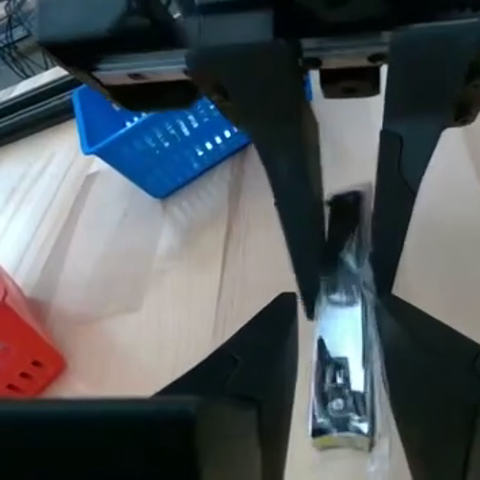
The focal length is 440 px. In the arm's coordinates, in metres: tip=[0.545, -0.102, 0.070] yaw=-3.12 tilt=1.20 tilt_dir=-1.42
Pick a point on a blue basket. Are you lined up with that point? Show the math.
Blue basket: pixel (162, 147)
Going straight down, the gripper lands at: (345, 329)
Error right in the picture ≈ -0.103 m
Error up in the picture ≈ 0.160 m
Picture right, in the arm's axes = (cos(yaw), sin(yaw)) = (cos(-3.12), sin(-3.12)) = (-1.000, -0.022)
Picture up, in the arm's axes = (-sin(yaw), cos(yaw)) = (0.022, -1.000)
Move = error right * picture right + error up * picture up = -0.103 * (-1.000, -0.022) + 0.160 * (0.022, -1.000) = (0.107, -0.158) m
Goal = tip + move = (0.545, -0.102) + (0.107, -0.158) = (0.652, -0.260) m
Length of the move = sqrt(0.107^2 + (-0.158)^2) = 0.191 m
Lined up (within 0.02 m)? 0.191 >= 0.02, so no
